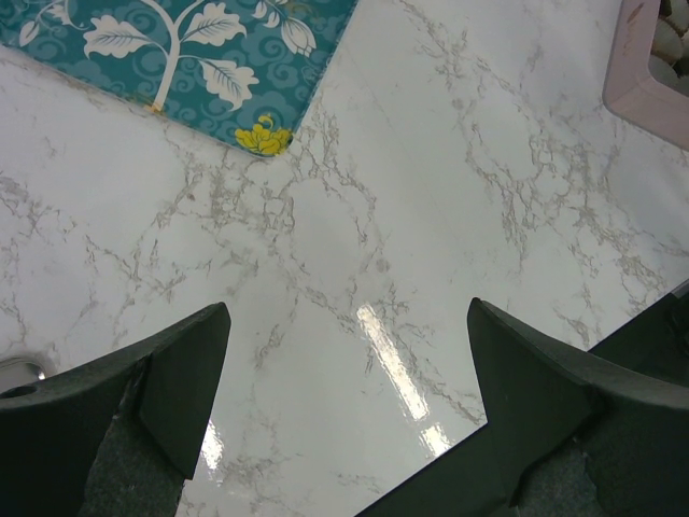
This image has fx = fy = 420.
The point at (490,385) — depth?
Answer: About 0.124 meters.
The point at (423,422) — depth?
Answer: About 0.361 meters.
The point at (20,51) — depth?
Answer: About 0.351 meters.
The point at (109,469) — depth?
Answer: About 0.077 meters.
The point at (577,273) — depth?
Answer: About 0.425 meters.
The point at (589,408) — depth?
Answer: About 0.072 meters.
